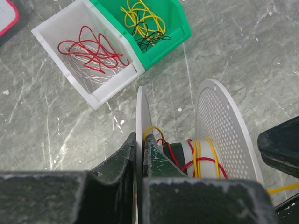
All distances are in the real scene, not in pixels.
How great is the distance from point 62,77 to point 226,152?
15.00 inches

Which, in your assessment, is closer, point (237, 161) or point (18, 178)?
point (18, 178)

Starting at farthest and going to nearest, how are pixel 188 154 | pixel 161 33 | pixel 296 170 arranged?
pixel 161 33 → pixel 188 154 → pixel 296 170

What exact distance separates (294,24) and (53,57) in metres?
0.493

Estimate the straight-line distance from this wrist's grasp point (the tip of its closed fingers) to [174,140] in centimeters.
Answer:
23.1

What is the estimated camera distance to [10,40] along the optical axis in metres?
0.465

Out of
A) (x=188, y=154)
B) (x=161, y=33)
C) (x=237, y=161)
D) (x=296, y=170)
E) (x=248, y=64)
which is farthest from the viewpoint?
(x=161, y=33)

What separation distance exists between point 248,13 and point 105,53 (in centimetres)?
32.7

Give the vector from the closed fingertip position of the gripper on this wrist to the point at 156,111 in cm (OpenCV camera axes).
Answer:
(1.8, -2.0, 24.1)

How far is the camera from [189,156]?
0.179 metres

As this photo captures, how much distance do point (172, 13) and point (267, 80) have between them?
22.9 cm

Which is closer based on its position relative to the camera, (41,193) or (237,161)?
(41,193)

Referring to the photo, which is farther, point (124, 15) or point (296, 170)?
point (124, 15)

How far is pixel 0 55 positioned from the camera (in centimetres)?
45.4

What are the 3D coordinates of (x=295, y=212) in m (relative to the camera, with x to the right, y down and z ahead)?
(0.239, 0.165, 0.323)

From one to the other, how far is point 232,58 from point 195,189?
43.1 cm

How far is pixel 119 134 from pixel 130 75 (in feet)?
0.374

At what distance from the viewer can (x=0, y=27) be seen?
423 mm

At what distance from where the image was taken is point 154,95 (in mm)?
400

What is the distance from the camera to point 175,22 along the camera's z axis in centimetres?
40.3

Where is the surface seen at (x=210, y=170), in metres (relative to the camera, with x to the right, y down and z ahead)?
(0.051, 0.049, 0.167)

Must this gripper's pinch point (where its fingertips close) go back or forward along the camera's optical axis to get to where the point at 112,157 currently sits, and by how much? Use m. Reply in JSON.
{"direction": "back", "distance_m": 0.054}

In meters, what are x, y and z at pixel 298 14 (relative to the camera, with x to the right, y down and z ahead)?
(0.324, -0.213, 0.432)

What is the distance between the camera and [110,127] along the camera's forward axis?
0.388 meters

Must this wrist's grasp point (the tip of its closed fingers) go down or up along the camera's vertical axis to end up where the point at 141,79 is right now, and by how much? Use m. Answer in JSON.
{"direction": "up", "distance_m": 0.083}

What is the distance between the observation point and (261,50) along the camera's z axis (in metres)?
0.413

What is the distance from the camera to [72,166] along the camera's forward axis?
14.63 inches
